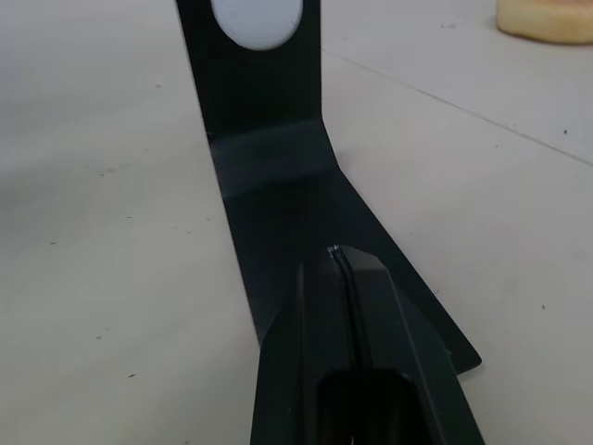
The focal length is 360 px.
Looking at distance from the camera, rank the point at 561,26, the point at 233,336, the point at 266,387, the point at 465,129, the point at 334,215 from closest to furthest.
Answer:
the point at 266,387
the point at 233,336
the point at 334,215
the point at 465,129
the point at 561,26

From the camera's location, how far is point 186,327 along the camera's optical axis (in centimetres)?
11.3

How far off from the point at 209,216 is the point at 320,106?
0.216ft

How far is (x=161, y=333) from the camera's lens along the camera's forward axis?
0.113m

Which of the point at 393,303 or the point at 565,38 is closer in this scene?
the point at 393,303

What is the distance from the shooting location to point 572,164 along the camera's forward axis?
0.171 meters

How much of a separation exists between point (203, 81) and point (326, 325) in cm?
10.7

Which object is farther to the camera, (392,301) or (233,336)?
(233,336)

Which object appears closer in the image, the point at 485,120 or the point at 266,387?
the point at 266,387

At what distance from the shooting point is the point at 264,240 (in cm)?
13.5

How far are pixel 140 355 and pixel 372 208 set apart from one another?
10.2 cm

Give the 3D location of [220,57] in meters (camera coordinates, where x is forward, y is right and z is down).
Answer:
(0.130, -0.028, -0.058)

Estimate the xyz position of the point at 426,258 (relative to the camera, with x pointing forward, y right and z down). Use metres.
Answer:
(0.131, 0.047, 0.014)

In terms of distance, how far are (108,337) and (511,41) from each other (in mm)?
350

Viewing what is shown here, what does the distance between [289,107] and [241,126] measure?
21 millimetres

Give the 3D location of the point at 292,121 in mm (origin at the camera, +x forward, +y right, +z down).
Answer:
(154, -2, -42)

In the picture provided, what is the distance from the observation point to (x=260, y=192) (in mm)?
153

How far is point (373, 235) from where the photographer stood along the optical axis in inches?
5.26

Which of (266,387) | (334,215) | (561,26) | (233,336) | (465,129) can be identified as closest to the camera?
(266,387)

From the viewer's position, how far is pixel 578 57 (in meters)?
0.267

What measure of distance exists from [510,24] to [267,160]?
0.820 ft

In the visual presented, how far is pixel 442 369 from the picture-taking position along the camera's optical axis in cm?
6.1

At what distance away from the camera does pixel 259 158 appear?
0.508 feet
